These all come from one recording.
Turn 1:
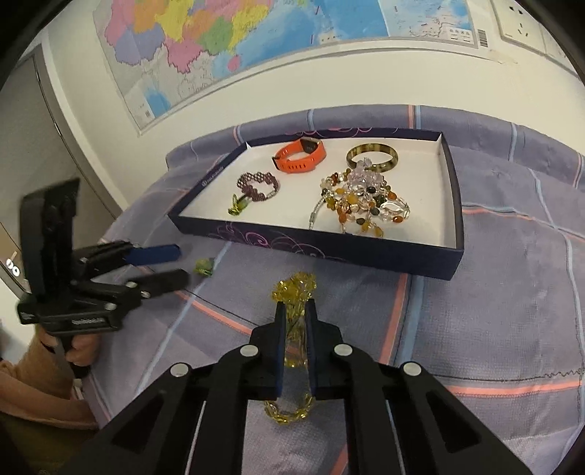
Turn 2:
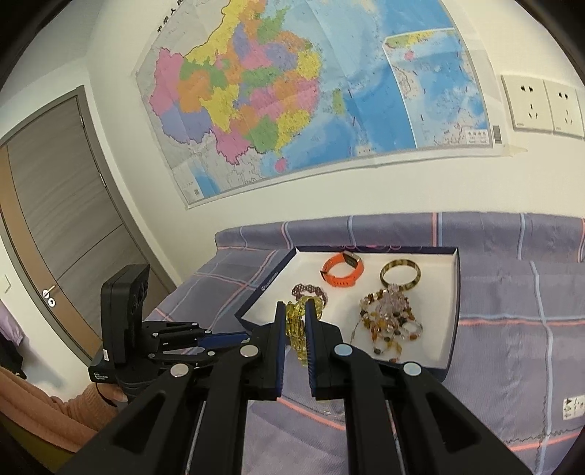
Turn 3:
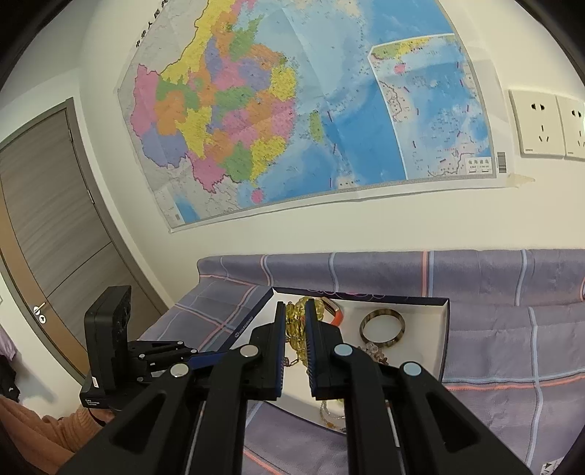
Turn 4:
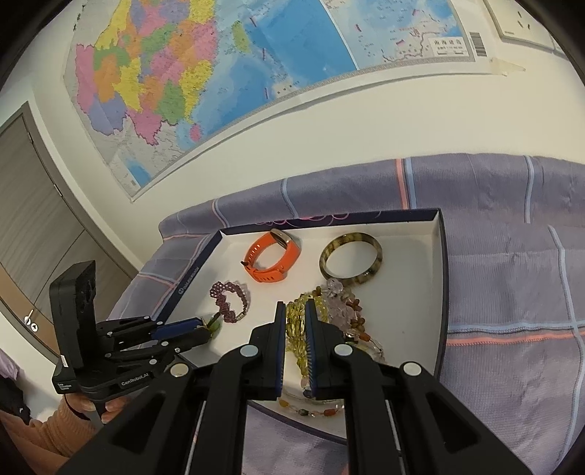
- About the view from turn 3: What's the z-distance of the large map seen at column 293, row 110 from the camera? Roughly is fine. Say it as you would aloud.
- eleven inches
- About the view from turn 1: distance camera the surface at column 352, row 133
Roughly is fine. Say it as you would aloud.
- ten inches
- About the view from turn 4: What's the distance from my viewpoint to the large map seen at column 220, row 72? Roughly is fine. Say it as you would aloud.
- nine inches
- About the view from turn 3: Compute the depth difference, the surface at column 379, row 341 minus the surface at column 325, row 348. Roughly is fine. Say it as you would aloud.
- seven inches
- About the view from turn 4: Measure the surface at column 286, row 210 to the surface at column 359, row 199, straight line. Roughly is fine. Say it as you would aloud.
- four inches
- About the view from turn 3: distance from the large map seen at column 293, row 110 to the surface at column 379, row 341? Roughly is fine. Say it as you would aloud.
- fourteen inches
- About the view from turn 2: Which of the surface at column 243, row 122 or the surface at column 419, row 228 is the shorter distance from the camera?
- the surface at column 419, row 228
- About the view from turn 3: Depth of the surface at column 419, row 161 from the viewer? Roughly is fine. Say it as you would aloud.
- ten inches
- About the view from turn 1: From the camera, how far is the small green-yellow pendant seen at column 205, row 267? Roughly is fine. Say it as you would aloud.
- eight inches
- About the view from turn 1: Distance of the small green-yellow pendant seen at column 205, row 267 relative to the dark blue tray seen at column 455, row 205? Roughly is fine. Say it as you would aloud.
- nine inches
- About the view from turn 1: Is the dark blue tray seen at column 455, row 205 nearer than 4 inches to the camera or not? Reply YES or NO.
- NO
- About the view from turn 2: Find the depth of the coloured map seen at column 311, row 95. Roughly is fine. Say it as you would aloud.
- thirteen inches
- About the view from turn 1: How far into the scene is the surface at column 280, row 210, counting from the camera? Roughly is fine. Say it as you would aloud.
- nine inches
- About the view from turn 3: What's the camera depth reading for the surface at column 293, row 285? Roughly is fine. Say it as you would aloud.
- eighteen inches
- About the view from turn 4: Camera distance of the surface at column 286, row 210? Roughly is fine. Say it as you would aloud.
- thirteen inches
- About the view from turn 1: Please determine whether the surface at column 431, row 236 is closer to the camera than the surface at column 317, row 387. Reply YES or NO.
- NO
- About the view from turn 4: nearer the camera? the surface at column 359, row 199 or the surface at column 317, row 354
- the surface at column 317, row 354
